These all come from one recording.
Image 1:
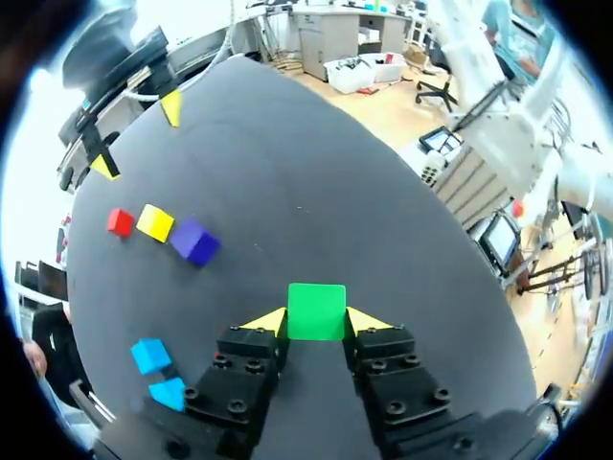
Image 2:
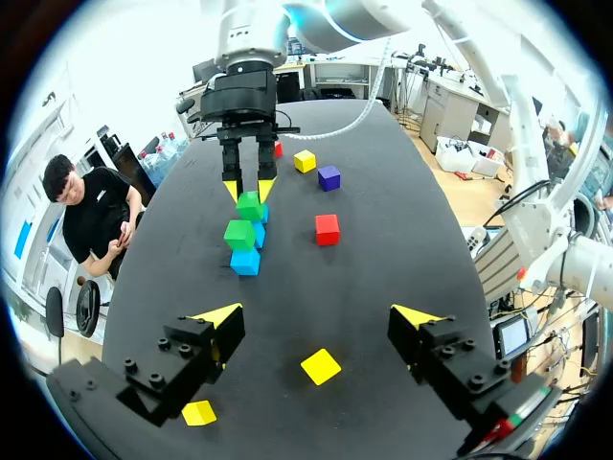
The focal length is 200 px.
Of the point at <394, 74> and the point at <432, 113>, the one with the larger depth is the point at <394, 74>.
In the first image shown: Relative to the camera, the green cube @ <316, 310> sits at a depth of 101 millimetres.
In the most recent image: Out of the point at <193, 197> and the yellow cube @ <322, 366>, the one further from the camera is the point at <193, 197>.
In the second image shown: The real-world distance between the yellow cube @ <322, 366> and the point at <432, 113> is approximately 2232 millimetres.
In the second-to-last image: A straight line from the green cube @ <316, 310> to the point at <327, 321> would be 8 millimetres long.
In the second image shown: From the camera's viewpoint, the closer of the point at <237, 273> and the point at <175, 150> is the point at <237, 273>.
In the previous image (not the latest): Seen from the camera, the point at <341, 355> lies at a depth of 141 millimetres.
